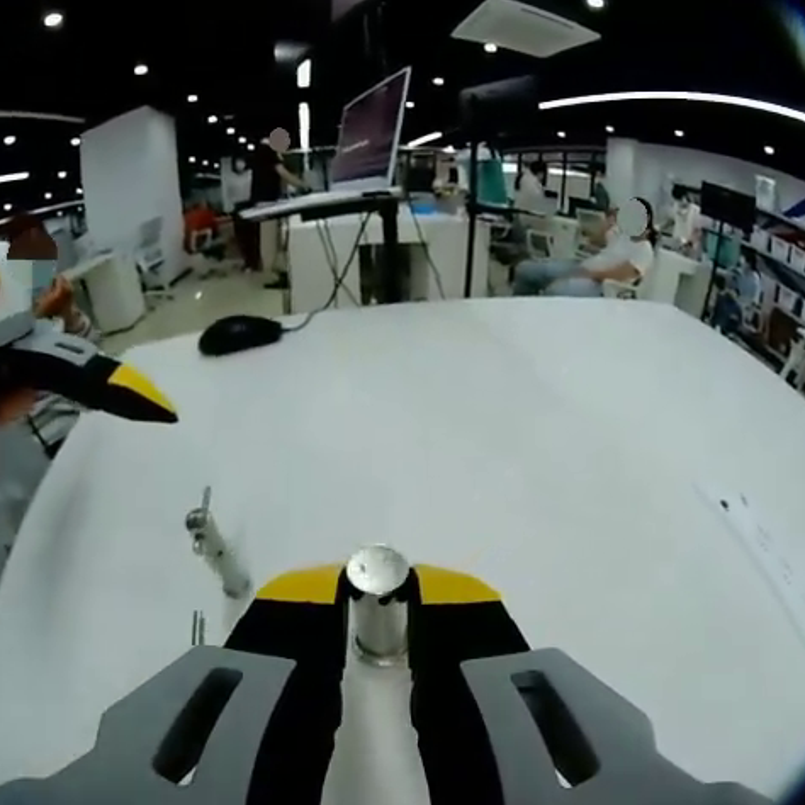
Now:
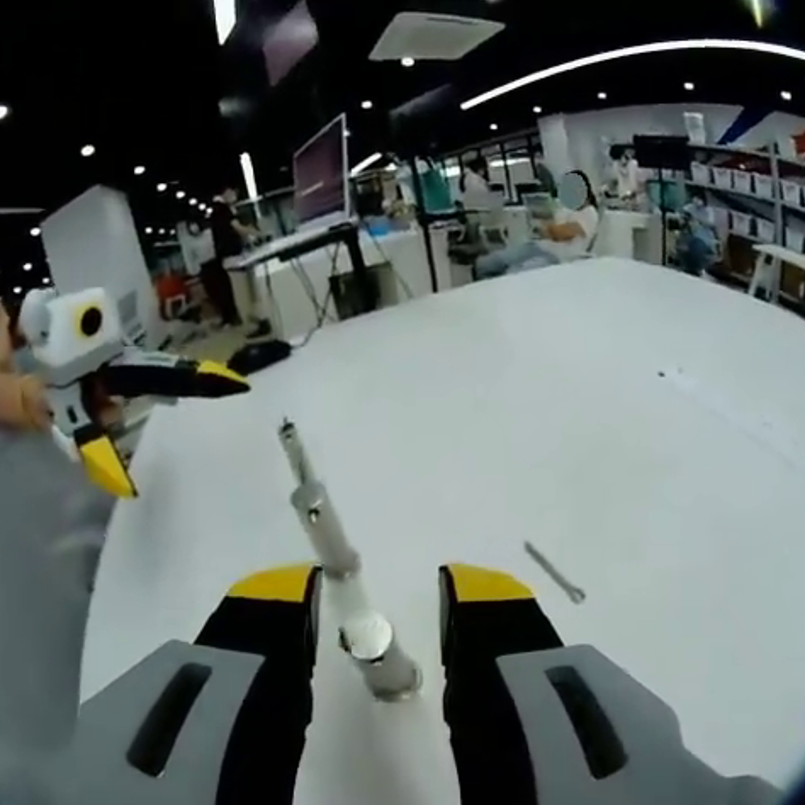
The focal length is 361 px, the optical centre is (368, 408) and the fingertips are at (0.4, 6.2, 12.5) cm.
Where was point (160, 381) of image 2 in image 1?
[67, 381]
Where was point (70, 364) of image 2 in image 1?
out of view
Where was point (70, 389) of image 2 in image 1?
out of view
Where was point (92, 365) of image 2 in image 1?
out of view
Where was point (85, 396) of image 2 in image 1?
out of view
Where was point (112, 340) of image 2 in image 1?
[17, 316]
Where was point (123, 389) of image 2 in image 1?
[29, 379]
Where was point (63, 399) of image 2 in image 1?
out of view
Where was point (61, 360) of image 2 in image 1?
out of view
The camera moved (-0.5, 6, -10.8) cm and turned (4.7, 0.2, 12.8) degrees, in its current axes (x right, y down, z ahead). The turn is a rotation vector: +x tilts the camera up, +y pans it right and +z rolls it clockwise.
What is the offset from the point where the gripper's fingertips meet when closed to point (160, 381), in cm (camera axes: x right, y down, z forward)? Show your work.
Match in image 1: (67, 381)
Lens distortion: too large to triangulate
Estimated depth ≈ 26.4 cm
Right of the camera ≈ -17.3 cm
Down from the camera ≈ -2.3 cm
From the fingertips = (right, down, depth) - fingertips = (-17.3, -2.3, 26.4) - (0.4, 6.2, 12.5) = (-17.7, -8.5, 13.9) cm
Between the fingers? no
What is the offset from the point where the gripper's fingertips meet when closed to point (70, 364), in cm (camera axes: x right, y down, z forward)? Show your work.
Match in image 1: out of view, so can't triangulate
Estimated depth ≈ 20.1 cm
Right of the camera ≈ -22.5 cm
Down from the camera ≈ -3.3 cm
From the fingertips = (right, down, depth) - fingertips = (-22.5, -3.3, 20.1) - (0.4, 6.2, 12.5) = (-22.9, -9.5, 7.6) cm
Between the fingers? no
